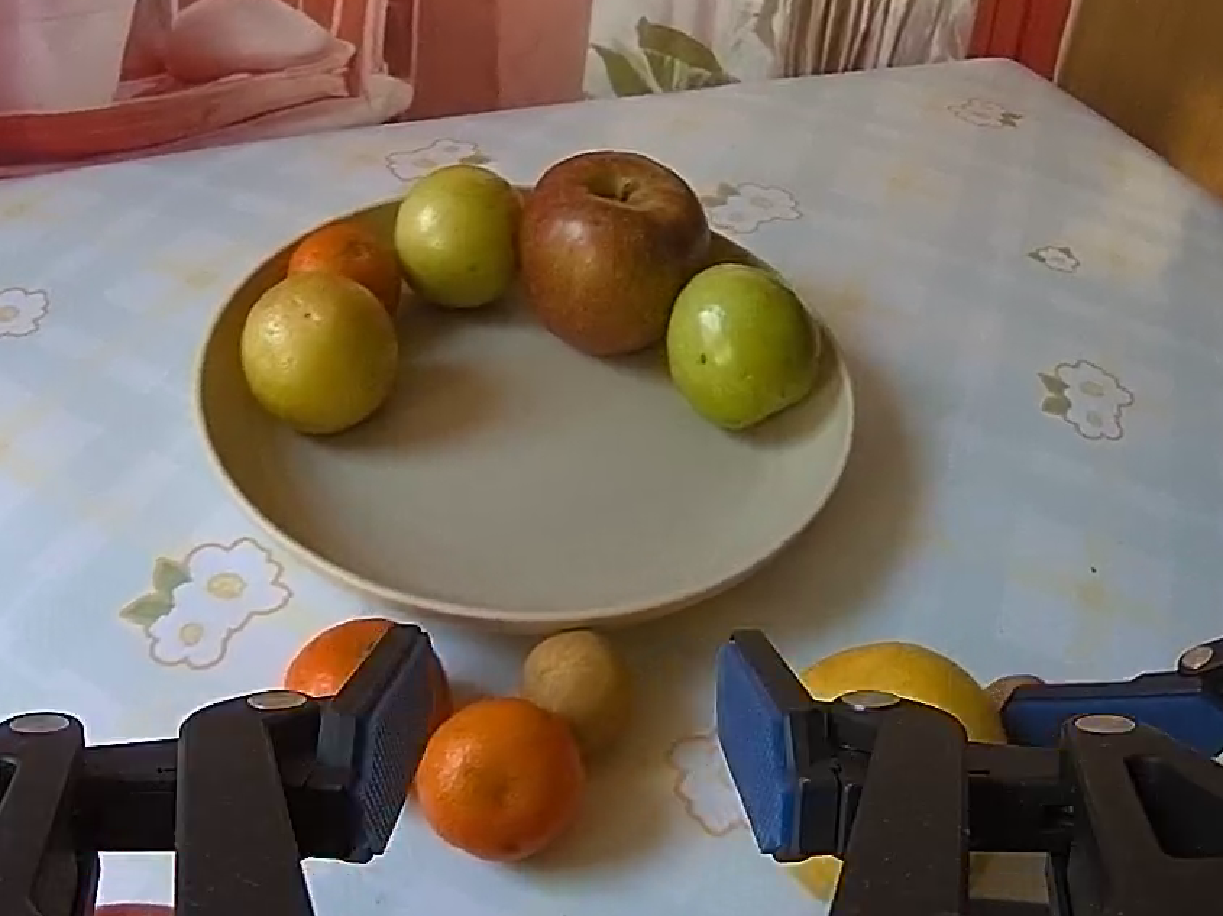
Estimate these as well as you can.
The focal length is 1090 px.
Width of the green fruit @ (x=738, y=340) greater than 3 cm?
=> yep
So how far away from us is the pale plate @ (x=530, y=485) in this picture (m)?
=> about 0.314 m
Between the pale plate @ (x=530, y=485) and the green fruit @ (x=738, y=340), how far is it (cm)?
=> about 7.4 cm
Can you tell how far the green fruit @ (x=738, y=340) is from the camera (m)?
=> about 0.314 m
